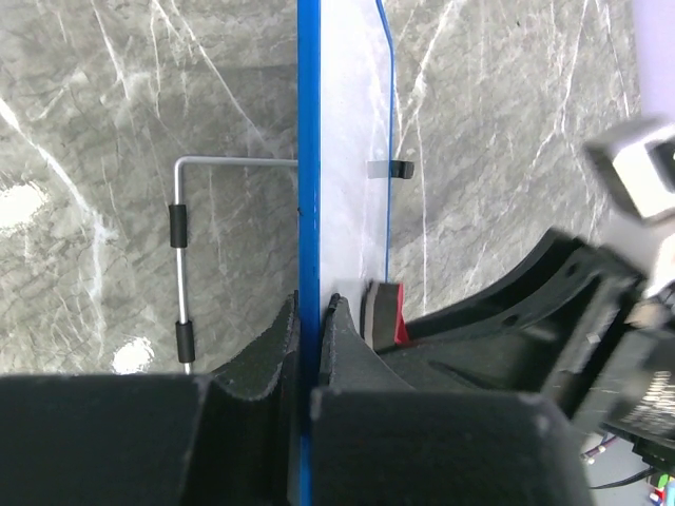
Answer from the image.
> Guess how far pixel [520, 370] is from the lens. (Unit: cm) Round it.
19 centimetres.
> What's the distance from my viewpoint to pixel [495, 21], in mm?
378 millimetres.
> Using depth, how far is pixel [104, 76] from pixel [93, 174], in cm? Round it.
5 centimetres.
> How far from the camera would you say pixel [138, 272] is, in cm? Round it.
25 centimetres.
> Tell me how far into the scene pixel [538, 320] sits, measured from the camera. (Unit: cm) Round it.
17 centimetres.
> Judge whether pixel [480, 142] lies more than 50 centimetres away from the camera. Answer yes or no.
No.
